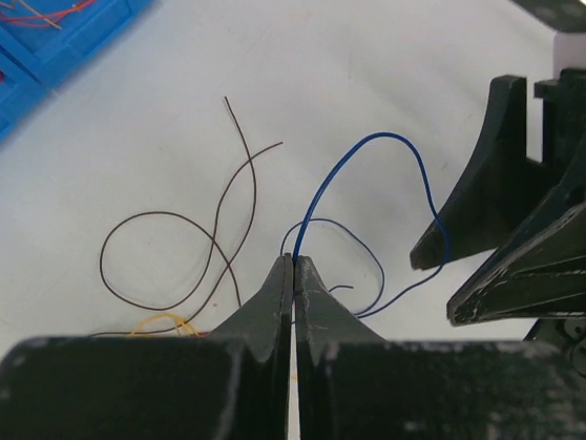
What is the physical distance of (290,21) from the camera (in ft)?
1.434

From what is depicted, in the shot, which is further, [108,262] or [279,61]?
[279,61]

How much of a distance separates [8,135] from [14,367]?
46.1cm

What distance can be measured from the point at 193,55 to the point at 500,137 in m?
0.322

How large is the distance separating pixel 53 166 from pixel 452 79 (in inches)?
16.51

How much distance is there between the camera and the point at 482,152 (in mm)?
237

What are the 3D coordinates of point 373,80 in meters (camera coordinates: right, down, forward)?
(0.085, -0.148, 0.430)

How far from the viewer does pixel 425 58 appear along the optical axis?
43.7 centimetres

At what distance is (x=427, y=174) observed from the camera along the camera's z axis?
1.367 ft

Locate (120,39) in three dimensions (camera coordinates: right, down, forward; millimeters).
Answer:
(-180, -189, 425)

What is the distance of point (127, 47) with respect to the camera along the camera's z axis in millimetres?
424

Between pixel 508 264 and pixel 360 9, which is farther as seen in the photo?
pixel 360 9

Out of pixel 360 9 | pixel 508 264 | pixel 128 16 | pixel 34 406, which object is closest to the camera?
pixel 34 406

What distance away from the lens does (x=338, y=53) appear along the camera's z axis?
434 mm

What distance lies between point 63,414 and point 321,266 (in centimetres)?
37.0

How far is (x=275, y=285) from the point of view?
112 millimetres

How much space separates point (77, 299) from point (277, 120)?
0.847ft

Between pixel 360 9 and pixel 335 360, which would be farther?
pixel 360 9

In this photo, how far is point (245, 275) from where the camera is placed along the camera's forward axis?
1.289ft

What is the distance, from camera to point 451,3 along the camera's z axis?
0.449m

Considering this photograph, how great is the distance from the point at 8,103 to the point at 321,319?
0.397m

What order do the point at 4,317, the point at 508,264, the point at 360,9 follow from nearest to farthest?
the point at 508,264 → the point at 4,317 → the point at 360,9

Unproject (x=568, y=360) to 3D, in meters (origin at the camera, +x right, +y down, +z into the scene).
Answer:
(0.264, 0.135, 0.387)
